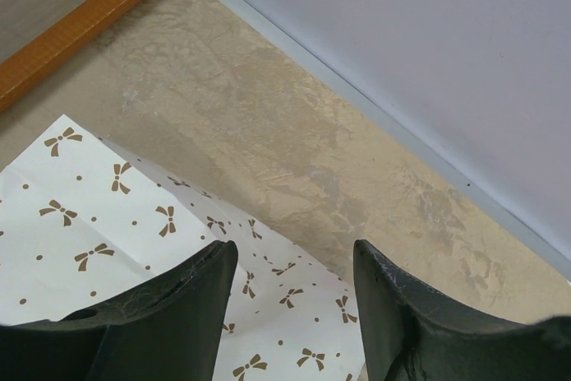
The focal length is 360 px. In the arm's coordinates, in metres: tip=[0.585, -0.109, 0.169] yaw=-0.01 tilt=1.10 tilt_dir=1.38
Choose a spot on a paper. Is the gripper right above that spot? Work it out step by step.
Paper: at (85, 220)
Where the gripper would land: (249, 255)
Offset right in the image ~ -0.094 m
Offset up in the image ~ 0.016 m
Image right, in the arm's axes = (cos(yaw), sin(yaw)) = (cos(-0.01), sin(-0.01)) = (1.000, -0.010)
Image up, in the arm's axes = (-sin(yaw), cos(yaw)) = (0.010, 1.000)
Move = offset right * image right + offset up * image up = -0.094 * (1.000, -0.010) + 0.016 * (0.010, 1.000) = (-0.094, 0.017) m
New position = tip + move = (0.585, -0.109) + (-0.094, 0.017) = (0.491, -0.092) m
Length of the move = sqrt((-0.094)**2 + 0.017**2) = 0.096 m
Lined up (within 0.02 m)? 0.096 >= 0.02, so no
